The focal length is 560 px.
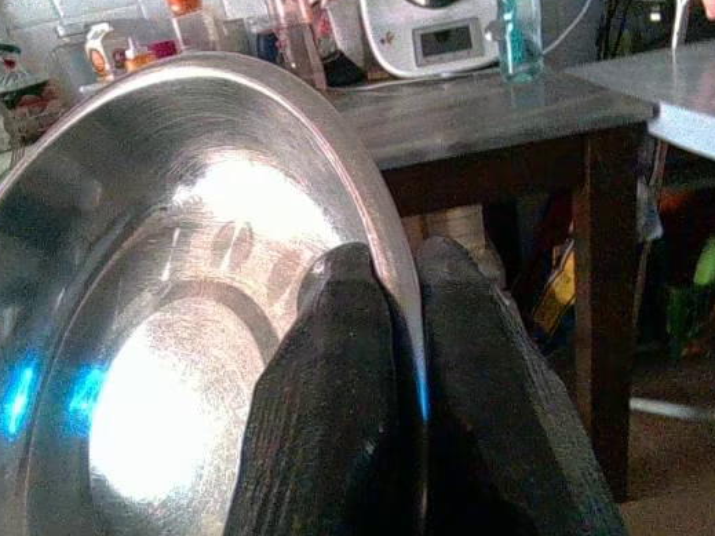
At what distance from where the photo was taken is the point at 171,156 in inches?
5.97

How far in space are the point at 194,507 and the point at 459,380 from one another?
99 mm

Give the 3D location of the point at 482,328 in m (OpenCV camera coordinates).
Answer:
(0.016, 0.007, 0.069)

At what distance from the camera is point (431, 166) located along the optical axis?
65.2 cm

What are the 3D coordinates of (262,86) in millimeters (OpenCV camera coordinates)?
(-18, -35, 107)

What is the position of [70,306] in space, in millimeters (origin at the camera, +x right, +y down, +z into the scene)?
(-88, 12, 172)

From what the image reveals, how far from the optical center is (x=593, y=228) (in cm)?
71.8

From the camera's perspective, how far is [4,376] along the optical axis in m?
0.165

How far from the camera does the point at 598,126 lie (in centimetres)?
63.9

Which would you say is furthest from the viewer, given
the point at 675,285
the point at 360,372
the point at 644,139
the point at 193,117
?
the point at 675,285

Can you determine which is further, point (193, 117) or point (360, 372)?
point (193, 117)

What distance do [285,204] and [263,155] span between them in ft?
0.043

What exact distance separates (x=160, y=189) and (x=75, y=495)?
0.289 feet

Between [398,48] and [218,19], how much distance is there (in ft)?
1.172

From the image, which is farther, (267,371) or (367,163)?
(367,163)

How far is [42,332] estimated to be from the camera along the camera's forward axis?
16.9 centimetres

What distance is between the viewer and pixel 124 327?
0.168 m

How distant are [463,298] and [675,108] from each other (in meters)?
0.674

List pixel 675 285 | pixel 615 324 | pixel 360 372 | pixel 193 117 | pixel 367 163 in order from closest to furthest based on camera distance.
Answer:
pixel 360 372, pixel 367 163, pixel 193 117, pixel 615 324, pixel 675 285

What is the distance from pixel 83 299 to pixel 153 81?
7.8cm

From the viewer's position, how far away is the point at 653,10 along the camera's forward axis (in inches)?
38.52

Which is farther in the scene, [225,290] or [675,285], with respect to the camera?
[675,285]

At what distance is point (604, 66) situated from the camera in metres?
0.879
